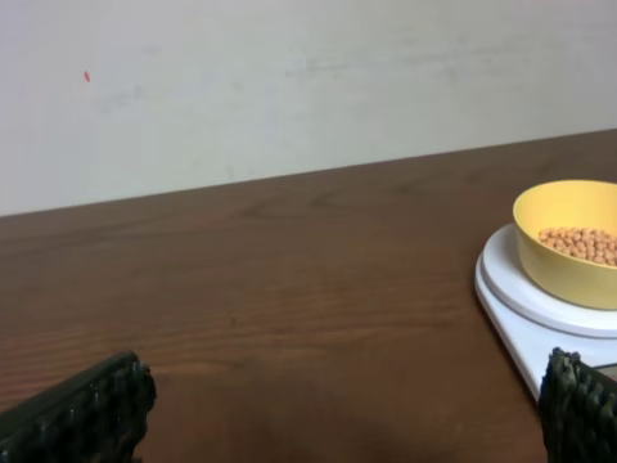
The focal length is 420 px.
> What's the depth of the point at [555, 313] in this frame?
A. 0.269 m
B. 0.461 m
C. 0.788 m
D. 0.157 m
A
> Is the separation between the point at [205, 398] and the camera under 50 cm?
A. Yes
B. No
A
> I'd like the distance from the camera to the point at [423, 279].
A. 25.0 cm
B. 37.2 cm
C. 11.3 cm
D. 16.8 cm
B
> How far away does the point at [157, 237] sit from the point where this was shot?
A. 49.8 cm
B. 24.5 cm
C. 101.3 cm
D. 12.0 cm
A
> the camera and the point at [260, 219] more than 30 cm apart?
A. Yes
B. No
A
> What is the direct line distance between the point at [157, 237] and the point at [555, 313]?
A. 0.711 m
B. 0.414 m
B
